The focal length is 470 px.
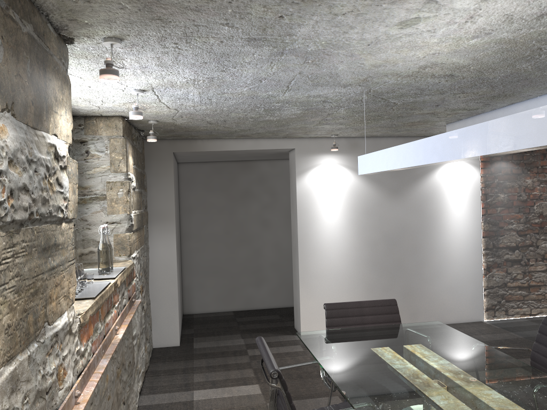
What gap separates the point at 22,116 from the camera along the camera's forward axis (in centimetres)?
136

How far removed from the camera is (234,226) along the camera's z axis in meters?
6.37

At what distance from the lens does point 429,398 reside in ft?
6.01

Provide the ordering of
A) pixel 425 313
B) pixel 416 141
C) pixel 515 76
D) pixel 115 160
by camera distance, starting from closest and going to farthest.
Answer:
pixel 416 141 < pixel 515 76 < pixel 115 160 < pixel 425 313

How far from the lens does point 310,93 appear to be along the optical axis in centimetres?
295

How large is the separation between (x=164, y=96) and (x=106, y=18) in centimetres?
125

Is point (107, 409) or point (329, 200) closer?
point (107, 409)

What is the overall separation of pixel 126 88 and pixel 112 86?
90 mm

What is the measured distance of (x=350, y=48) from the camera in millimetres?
2077

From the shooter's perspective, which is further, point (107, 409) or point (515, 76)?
point (515, 76)

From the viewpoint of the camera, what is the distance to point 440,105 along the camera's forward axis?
349 cm

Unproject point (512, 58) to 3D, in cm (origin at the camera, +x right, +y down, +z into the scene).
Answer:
(117, -72, 233)

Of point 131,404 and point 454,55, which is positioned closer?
point 454,55

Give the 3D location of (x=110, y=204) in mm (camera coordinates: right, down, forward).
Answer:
(-1207, -6, 3505)

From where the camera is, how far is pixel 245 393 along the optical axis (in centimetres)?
366

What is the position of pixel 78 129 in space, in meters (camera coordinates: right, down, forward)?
(-1.42, -0.55, 3.45)

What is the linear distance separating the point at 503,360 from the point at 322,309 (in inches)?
119

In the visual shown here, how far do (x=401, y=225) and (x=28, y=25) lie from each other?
4525 mm

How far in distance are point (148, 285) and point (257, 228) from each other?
2.00m

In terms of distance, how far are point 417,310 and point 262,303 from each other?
209 cm

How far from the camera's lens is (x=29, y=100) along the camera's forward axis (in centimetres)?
142

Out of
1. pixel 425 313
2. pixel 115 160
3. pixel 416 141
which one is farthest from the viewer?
pixel 425 313

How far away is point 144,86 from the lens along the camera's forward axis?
8.63ft
